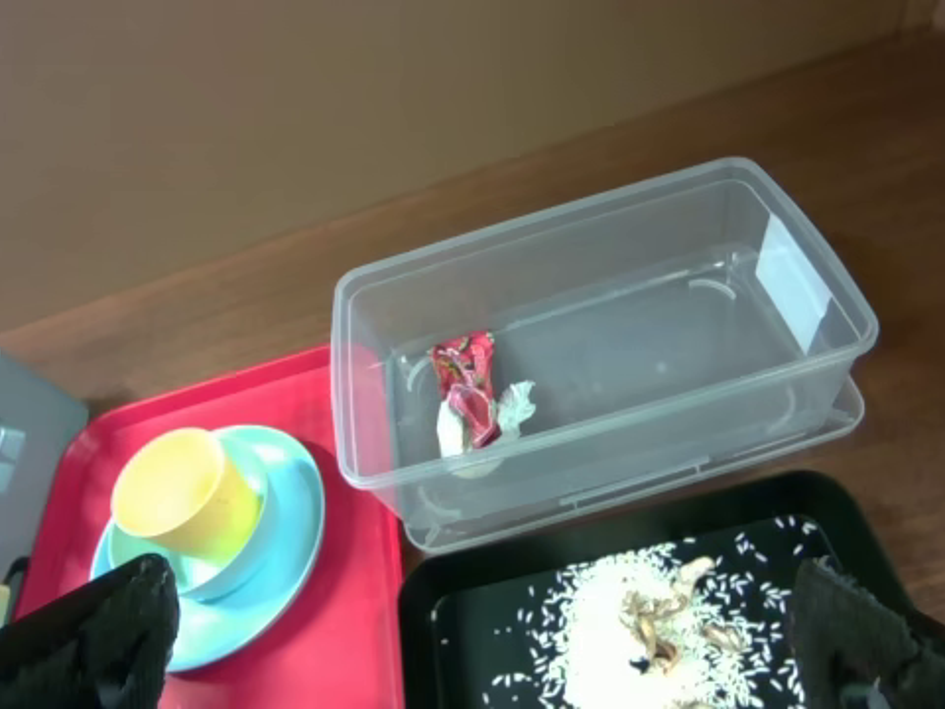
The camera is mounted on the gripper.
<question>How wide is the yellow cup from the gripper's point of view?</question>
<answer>about 92 mm</answer>
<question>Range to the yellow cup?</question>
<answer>about 407 mm</answer>
